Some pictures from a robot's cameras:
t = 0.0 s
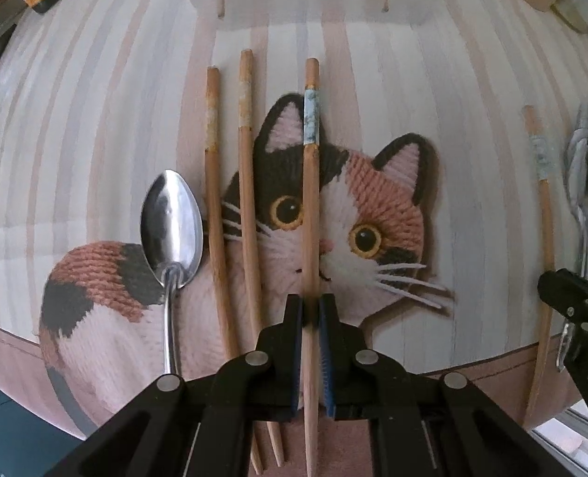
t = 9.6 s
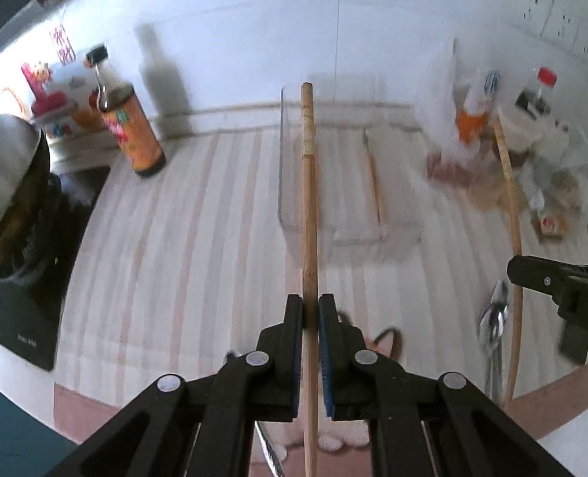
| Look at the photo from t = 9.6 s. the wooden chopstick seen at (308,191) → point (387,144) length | 37 centimetres |
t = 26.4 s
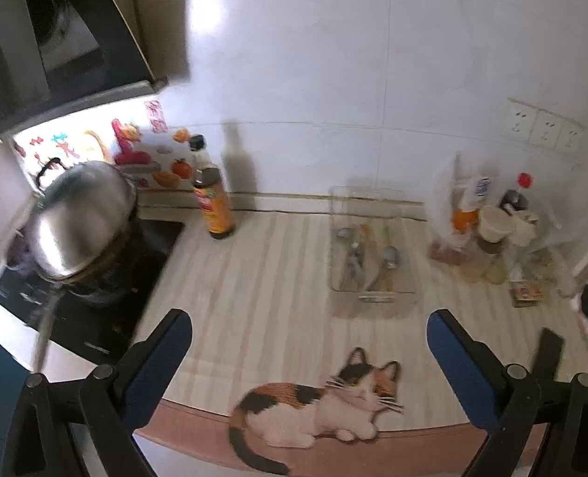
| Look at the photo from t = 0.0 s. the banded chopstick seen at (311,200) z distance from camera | 12 centimetres |
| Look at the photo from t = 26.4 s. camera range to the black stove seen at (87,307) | 47 centimetres |
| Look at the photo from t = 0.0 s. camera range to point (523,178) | 12 centimetres |
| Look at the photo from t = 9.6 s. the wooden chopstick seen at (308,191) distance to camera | 13 centimetres |
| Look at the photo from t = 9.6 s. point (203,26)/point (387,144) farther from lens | point (387,144) |
